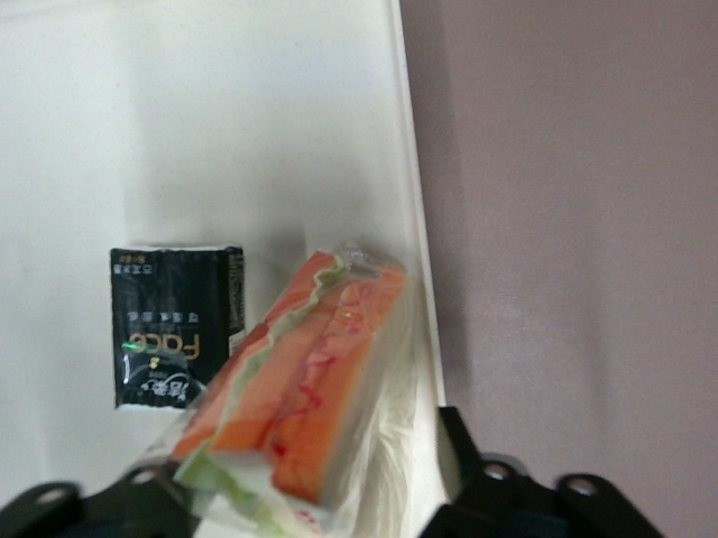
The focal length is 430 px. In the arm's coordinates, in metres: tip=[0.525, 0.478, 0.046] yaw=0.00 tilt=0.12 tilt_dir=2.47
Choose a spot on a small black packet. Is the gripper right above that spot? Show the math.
Small black packet: pixel (174, 325)
Where the gripper would land: (336, 417)
Gap right in the picture ≈ -0.073 m
Gap up in the picture ≈ 0.030 m
Picture right, in the arm's axes = (cos(yaw), sin(yaw)) = (cos(0.00), sin(0.00)) = (1.000, 0.000)
Picture up, in the arm's axes = (-sin(yaw), cos(yaw)) = (0.000, 1.000)
Move = gap right × picture right + gap up × picture up = -0.073 × (1.000, 0.000) + 0.030 × (0.000, 1.000) = (-0.073, 0.030) m
Target = tip + move = (0.525, 0.478) + (-0.073, 0.030) = (0.452, 0.508) m
Distance to move = √((-0.073)² + 0.030²) = 0.079 m
Lined up (within 0.02 m)? 0.079 ≥ 0.02, so no
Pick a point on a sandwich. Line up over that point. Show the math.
Sandwich: pixel (304, 377)
Where the gripper would land: (336, 417)
Gap right in the picture ≈ -0.003 m
Gap up in the picture ≈ 0.025 m
Picture right, in the arm's axes = (cos(yaw), sin(yaw)) = (cos(0.00), sin(0.00)) = (1.000, 0.000)
Picture up, in the arm's axes = (-sin(yaw), cos(yaw)) = (0.000, 1.000)
Move = gap right × picture right + gap up × picture up = -0.003 × (1.000, 0.000) + 0.025 × (0.000, 1.000) = (-0.003, 0.025) m
Target = tip + move = (0.525, 0.478) + (-0.003, 0.025) = (0.522, 0.503) m
Distance to move = √((-0.003)² + 0.025²) = 0.025 m
Already lined up (within 0.02 m)? 0.025 ≥ 0.02, so no
